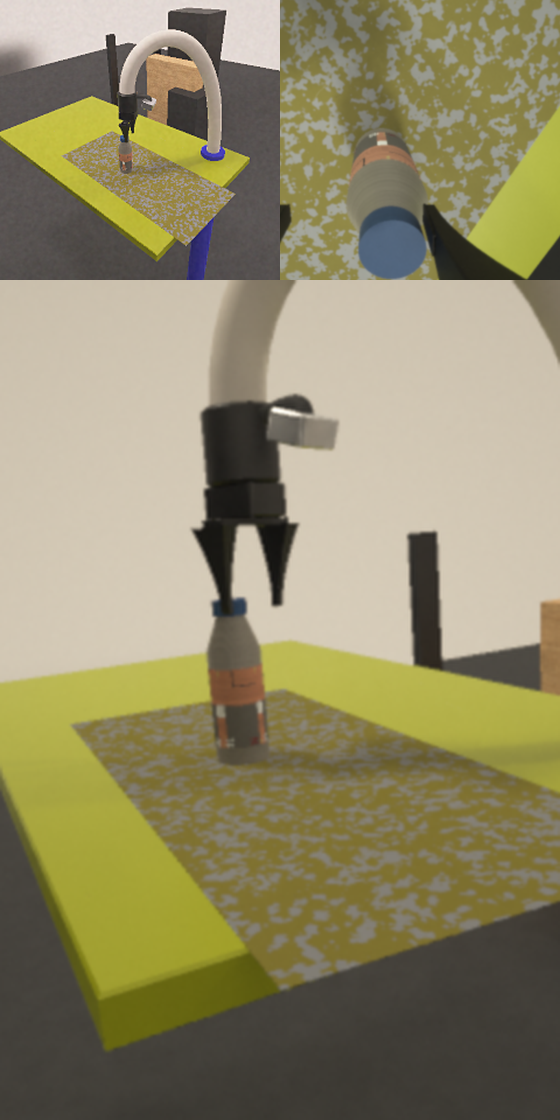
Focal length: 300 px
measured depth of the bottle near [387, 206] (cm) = 14
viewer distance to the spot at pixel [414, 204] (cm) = 15
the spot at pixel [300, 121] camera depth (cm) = 24
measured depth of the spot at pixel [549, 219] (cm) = 31
